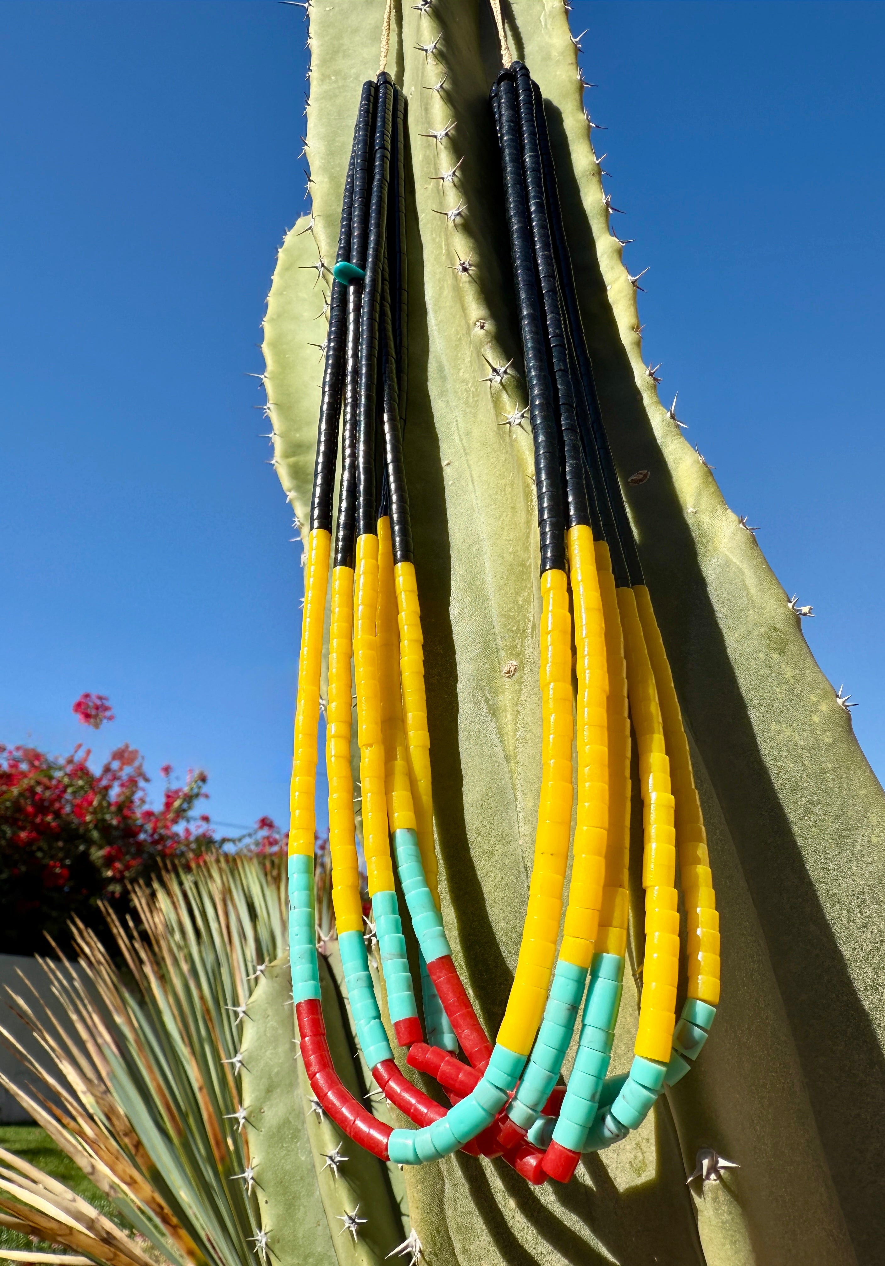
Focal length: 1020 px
Which is larger in absolute terms, the multi-strand beaded necklace or the yellow bead section located at (547,824)?
(A) the yellow bead section (B) the multi-strand beaded necklace
Answer:
B
Which is larger in absolute terms, the black heishi bead strand located at (531,333) or the turquoise bead section located at (364,999)?
(A) the black heishi bead strand (B) the turquoise bead section
Answer:
A
Before I do anything, I need to know how wide the multi-strand beaded necklace is.
(A) 11 cm (B) 21 cm (C) 5 cm
Answer:
A
